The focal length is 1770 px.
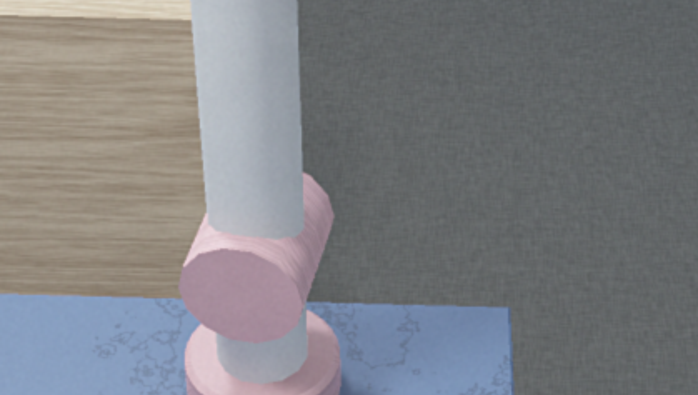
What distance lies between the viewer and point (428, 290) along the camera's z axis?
2.47 meters

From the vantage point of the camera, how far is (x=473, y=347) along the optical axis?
4.005 ft

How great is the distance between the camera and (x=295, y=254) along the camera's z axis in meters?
1.08

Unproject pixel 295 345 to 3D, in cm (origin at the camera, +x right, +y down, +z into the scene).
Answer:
(-3.4, 9.5, 114.0)

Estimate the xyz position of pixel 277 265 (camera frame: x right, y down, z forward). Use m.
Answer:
(-0.043, 0.041, 1.057)

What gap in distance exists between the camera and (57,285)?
221.5 cm

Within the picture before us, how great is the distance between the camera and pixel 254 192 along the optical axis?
1042mm

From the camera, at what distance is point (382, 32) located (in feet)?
9.67

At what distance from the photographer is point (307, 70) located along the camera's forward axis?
2865mm

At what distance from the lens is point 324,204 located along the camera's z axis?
1119 mm

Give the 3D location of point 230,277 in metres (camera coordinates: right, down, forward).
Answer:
(-0.071, 0.048, 1.072)

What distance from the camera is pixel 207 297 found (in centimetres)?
108.8
